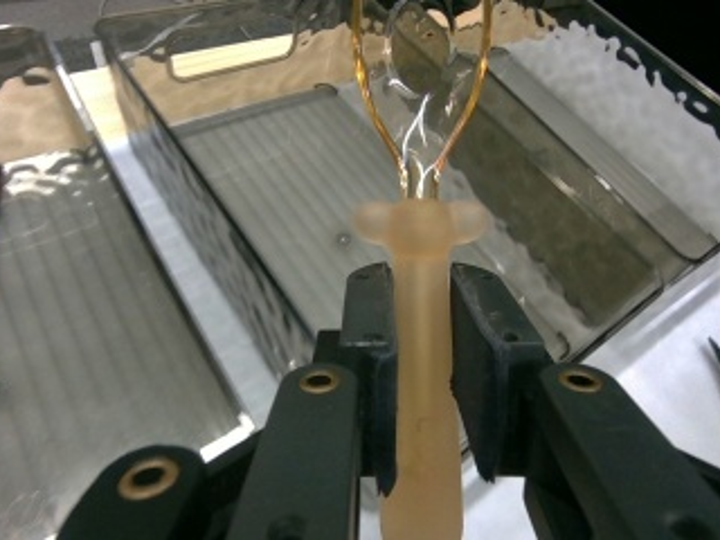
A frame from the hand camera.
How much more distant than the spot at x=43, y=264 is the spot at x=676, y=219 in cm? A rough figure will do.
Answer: approximately 11 cm
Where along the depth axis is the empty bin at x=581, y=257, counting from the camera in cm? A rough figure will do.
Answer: approximately 24 cm
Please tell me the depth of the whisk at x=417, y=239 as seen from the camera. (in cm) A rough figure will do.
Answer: approximately 8 cm
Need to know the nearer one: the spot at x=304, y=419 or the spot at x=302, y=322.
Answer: the spot at x=304, y=419
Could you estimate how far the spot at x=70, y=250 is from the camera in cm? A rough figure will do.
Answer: approximately 25 cm
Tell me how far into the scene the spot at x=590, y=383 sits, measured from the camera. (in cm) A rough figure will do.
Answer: approximately 7 cm
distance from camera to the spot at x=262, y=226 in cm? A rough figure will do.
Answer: approximately 28 cm
